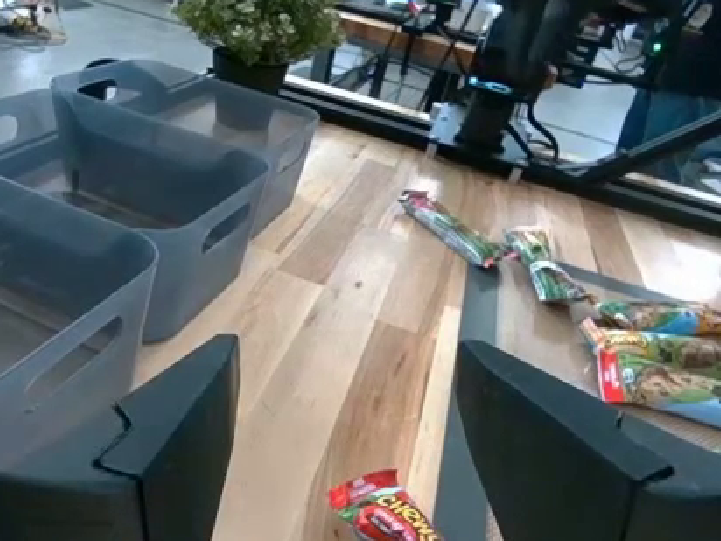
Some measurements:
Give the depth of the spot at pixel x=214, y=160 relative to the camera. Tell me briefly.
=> Depth: 40.9 centimeters.
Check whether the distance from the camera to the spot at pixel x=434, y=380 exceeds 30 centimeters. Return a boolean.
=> true
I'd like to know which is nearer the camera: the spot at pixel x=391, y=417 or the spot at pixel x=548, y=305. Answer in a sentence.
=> The spot at pixel x=391, y=417 is in front.
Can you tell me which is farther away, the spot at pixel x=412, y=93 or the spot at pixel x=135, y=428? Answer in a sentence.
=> The spot at pixel x=412, y=93 is farther.
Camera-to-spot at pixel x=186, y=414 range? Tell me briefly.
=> Looks like 7.0 centimeters.
